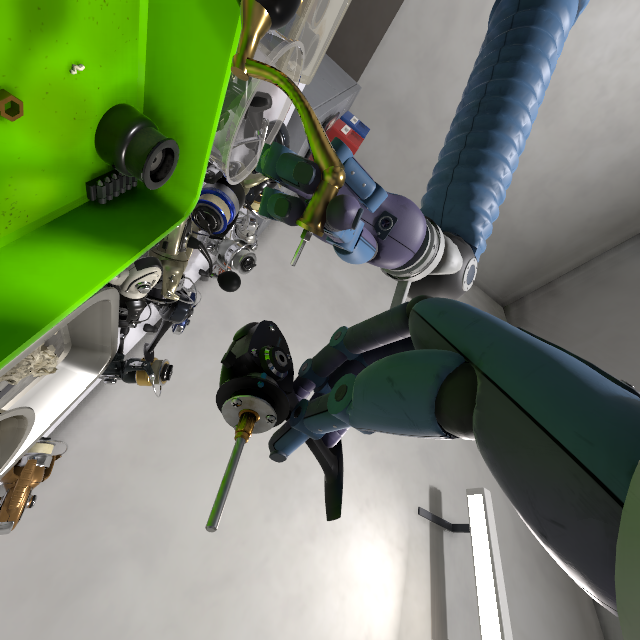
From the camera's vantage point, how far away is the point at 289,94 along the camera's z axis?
12.0 centimetres

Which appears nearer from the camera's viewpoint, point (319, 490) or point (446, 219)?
point (446, 219)

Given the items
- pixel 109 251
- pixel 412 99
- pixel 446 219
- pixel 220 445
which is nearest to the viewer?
pixel 109 251

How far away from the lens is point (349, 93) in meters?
1.01

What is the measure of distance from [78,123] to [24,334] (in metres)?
0.14

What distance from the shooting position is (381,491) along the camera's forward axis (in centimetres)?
78.5

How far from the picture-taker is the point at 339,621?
0.58 metres

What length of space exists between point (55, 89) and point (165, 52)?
0.08m

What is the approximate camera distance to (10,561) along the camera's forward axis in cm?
40.5

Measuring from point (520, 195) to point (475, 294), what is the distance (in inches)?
25.72

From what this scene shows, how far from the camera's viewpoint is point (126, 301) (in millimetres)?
333

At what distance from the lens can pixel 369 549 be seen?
2.251ft

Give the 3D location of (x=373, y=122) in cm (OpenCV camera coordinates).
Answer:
(30.0, -110.7, 156.9)

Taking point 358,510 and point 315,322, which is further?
point 315,322

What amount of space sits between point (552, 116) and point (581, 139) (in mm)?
196

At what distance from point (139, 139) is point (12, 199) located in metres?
0.09

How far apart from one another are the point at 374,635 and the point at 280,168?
89.1cm

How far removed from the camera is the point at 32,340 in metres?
0.19

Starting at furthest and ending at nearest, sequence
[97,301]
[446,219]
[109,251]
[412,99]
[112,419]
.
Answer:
[412,99], [112,419], [446,219], [97,301], [109,251]

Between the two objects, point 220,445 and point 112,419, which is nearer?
point 112,419

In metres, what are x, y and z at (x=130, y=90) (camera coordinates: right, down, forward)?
(-0.141, -0.170, 0.208)

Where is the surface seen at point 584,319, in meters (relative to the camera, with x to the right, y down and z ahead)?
(1.507, -0.003, 1.596)

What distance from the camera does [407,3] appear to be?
1244 mm
